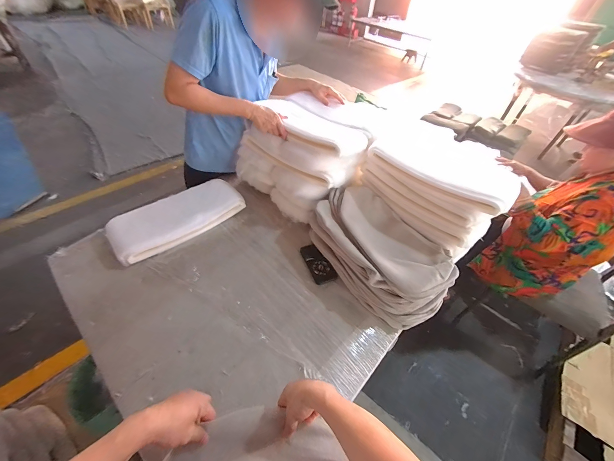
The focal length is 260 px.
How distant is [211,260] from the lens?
2.962ft

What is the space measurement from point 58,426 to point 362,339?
1.254m

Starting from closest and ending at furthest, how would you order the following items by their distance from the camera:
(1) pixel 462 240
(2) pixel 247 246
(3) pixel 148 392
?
(3) pixel 148 392, (1) pixel 462 240, (2) pixel 247 246

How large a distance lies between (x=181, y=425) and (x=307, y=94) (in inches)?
48.70

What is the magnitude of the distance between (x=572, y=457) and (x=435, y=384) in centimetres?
55.0

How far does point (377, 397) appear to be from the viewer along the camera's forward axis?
53.49 inches

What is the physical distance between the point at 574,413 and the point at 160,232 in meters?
1.989

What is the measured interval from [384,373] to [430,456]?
363mm

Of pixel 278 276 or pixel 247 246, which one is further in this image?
pixel 247 246

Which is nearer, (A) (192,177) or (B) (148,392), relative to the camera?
(B) (148,392)

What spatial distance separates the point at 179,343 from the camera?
27.84 inches

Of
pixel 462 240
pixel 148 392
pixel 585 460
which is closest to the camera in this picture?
pixel 148 392

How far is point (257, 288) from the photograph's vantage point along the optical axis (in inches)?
32.79

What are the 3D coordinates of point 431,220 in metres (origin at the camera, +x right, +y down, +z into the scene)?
(0.432, -0.036, 0.900)

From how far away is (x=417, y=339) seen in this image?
1472mm

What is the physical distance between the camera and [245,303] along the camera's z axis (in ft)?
2.622

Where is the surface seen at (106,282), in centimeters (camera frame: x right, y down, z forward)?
(-62.8, 16.2, 81.7)

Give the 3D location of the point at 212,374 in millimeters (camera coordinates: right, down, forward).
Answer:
(-240, 365, 661)

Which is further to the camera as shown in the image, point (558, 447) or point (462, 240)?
point (558, 447)

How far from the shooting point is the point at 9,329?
4.626ft

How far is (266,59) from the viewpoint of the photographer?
3.174 ft

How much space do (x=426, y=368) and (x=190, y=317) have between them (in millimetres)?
1303

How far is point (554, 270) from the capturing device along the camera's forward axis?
114.6 cm
